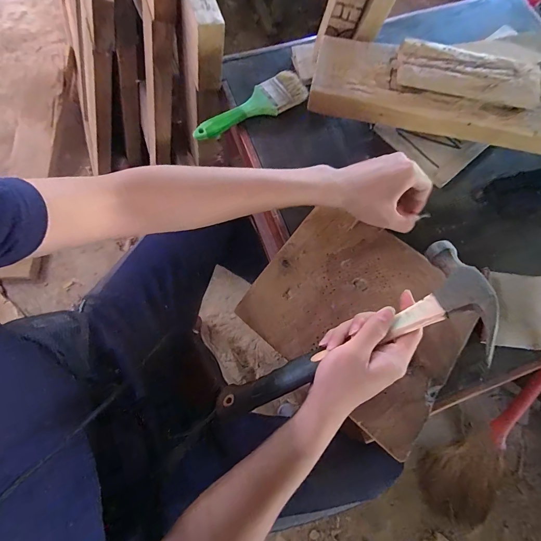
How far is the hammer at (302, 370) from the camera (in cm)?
35.1
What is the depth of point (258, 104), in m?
0.504
